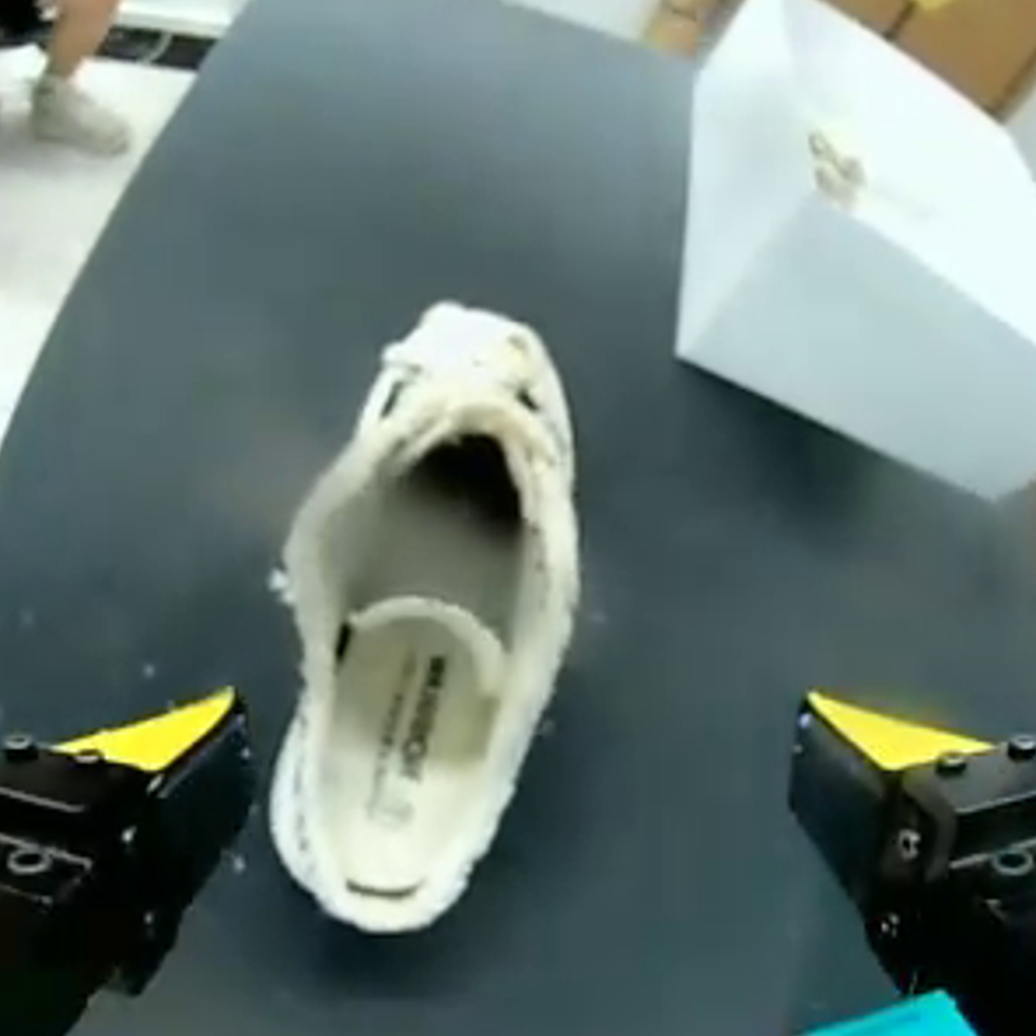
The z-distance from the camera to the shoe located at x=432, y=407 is 265mm.
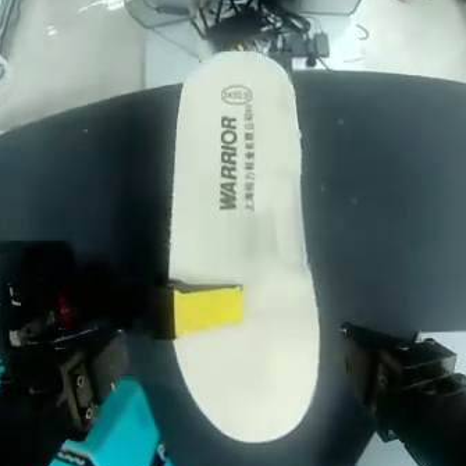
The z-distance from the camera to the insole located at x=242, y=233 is 154mm.
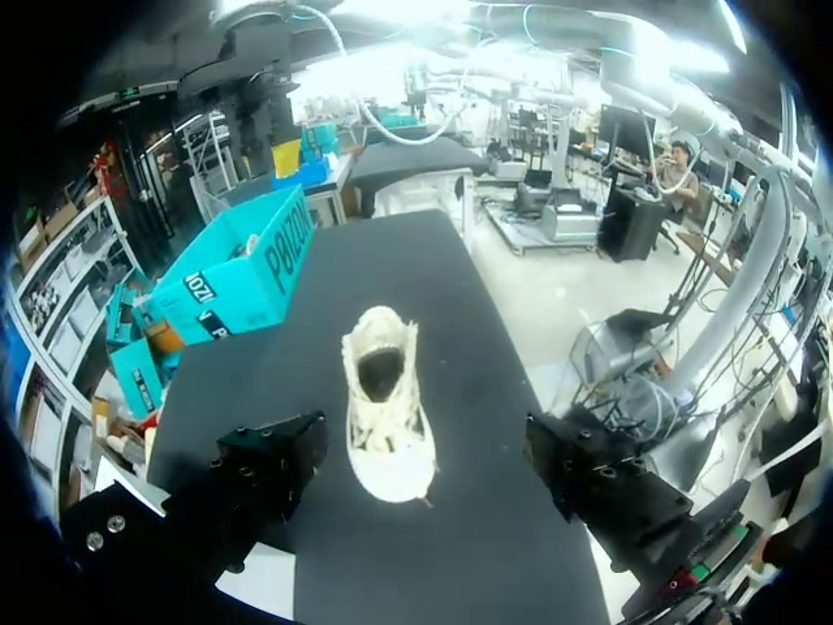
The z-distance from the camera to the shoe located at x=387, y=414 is 256mm.
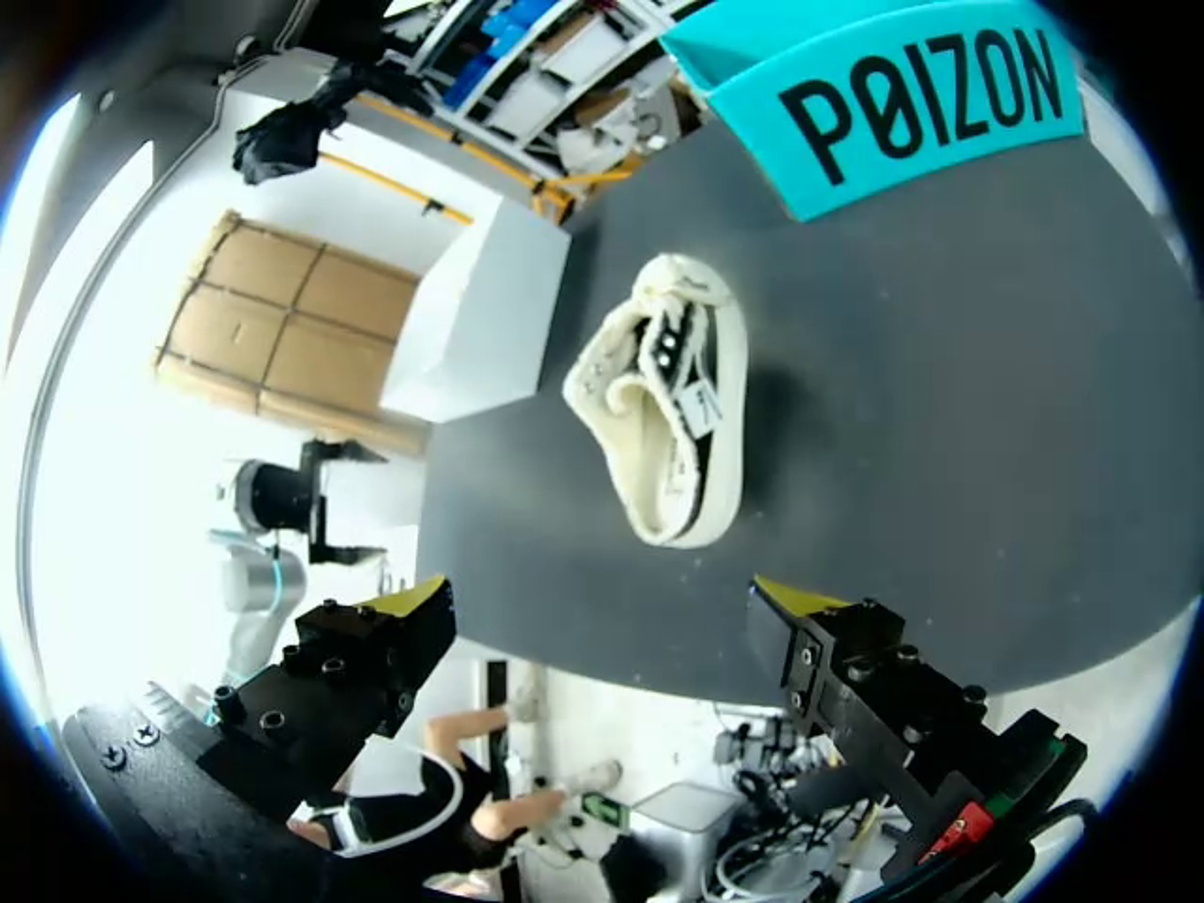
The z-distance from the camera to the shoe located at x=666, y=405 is 247mm.
